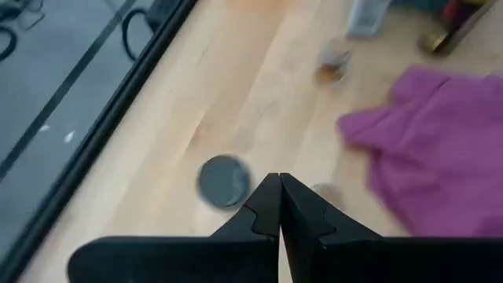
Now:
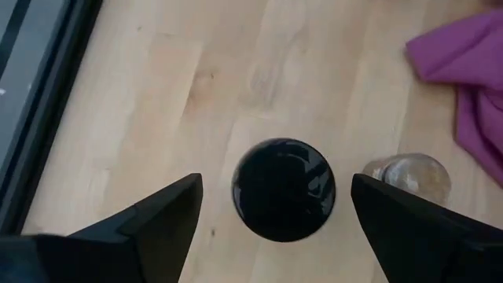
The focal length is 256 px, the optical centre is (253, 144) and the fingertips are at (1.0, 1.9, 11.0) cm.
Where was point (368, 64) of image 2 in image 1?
[314, 129]
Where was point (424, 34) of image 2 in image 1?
[349, 113]
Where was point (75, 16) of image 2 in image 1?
[131, 82]
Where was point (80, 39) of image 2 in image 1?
[130, 96]
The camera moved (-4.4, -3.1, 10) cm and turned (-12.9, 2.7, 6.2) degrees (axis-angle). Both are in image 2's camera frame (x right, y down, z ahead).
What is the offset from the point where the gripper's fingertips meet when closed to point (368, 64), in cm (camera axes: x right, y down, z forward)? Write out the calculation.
Same point in image 1: (314, 129)
Lens distortion: small
Corrected for the turn = (314, 129) rotated by (12.9, -2.7, -6.2) degrees = (298, 64)
Parallax in x = 298 - 368 = -70 px
Pixels from centre = 298 - 253 = 45 px
Depth = (focal length * move right - pixels from centre * move ahead) / parallax = (256 * (-4.4) - 45 * 10) / (-70) = (-1126.4 - 450) / (-70) = -1576.4 / (-70) = 22.5 cm
Right of the camera: about 10.3 cm
Down from the camera: about -7.1 cm
Offset = (right, down, depth) - fingertips = (10.3, -7.1, 22.5) - (1.0, 1.9, 11.0) = (9.3, -9.0, 11.5) cm
Between the fingers? no
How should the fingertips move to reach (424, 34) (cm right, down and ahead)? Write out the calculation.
Same point in image 1: (349, 113)
Lens distortion: small
Corrected for the turn = (349, 113) rotated by (12.9, -2.7, -6.2) degrees = (333, 43)
Parallax in x = 333 - 424 = -91 px
Pixels from centre = 333 - 253 = 80 px
Depth = (focal length * move right - pixels from centre * move ahead) / parallax = (256 * (-4.4) - 80 * 10) / (-91) = (-1126.4 - 800) / (-91) = -1926.4 / (-91) = 21.2 cm
Right of the camera: about 14.3 cm
Down from the camera: about -9.2 cm
Offset = (right, down, depth) - fingertips = (14.3, -9.2, 21.2) - (1.0, 1.9, 11.0) = (13.3, -11.1, 10.2) cm
Between the fingers? no
